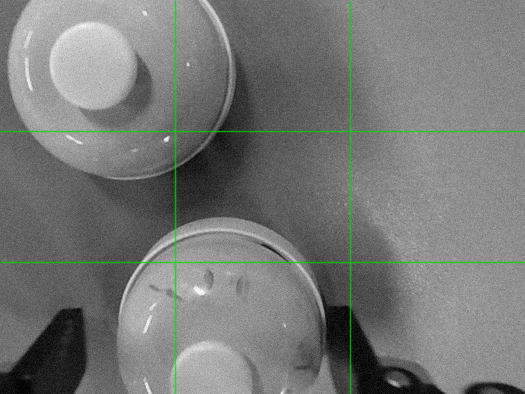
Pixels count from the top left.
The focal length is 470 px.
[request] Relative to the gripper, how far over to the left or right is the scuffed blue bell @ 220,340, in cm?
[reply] Right by 0.6 cm
